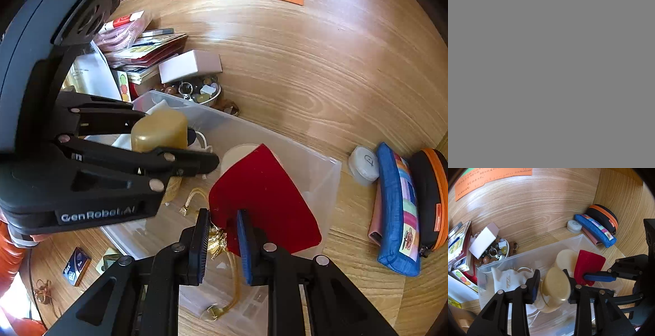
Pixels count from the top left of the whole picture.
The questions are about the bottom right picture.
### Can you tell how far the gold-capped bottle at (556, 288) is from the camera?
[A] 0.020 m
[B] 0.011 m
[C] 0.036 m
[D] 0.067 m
D

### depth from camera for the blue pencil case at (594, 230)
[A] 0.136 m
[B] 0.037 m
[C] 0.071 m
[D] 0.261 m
D

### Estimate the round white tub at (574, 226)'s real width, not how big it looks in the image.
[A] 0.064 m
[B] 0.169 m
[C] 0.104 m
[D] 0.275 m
A

